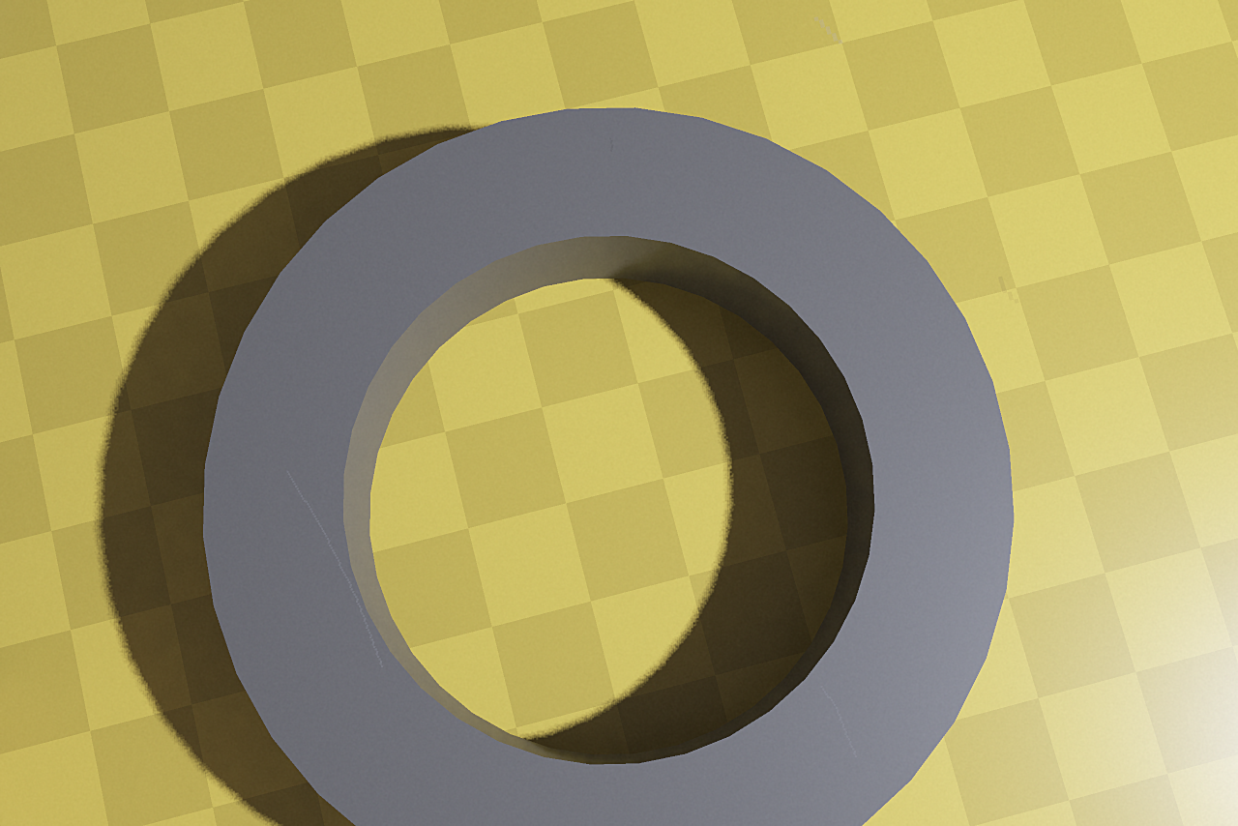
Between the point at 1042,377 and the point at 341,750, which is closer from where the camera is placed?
the point at 341,750

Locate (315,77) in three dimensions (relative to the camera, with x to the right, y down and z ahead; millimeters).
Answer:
(-51, -56, 247)

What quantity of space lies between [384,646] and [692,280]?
0.244 feet

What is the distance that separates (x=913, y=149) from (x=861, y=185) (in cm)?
1.1

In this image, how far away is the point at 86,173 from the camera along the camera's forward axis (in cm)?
24.4

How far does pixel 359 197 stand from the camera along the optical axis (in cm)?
21.8

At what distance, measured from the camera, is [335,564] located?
209 millimetres

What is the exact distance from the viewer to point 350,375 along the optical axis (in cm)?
21.4

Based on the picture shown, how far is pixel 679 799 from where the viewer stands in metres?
0.20

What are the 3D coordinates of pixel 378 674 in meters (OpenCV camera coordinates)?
(-0.034, 0.037, 0.207)

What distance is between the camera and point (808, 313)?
0.22 m

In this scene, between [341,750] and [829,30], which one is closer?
[341,750]

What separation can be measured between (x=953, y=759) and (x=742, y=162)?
9.7 cm

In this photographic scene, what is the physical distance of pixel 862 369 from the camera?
8.45 inches

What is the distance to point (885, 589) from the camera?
0.686ft

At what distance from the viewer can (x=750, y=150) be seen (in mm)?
220

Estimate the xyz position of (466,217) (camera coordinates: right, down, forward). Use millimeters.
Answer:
(-22, -29, 218)

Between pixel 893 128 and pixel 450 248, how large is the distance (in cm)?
8.0

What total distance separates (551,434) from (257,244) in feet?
0.19

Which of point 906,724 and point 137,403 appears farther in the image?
point 137,403

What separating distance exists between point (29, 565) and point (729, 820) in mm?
116
